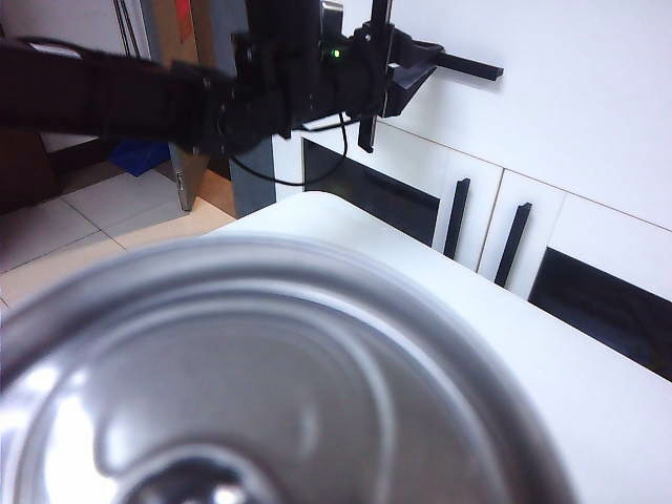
Question: From the viewpoint of this shot, is the surface at (143, 75) under 200 mm away?
Answer: nope

Question: The surface at (164, 51) from the surface at (15, 285), distance (mm)?
Answer: About 979 mm apart.

Question: I'd like the distance from the camera to the surface at (164, 51). Report lengths in mm.
Answer: Roughly 1758 mm from the viewpoint.

Question: The surface at (75, 198) — depth (mm)?
Answer: Estimated at 2097 mm.

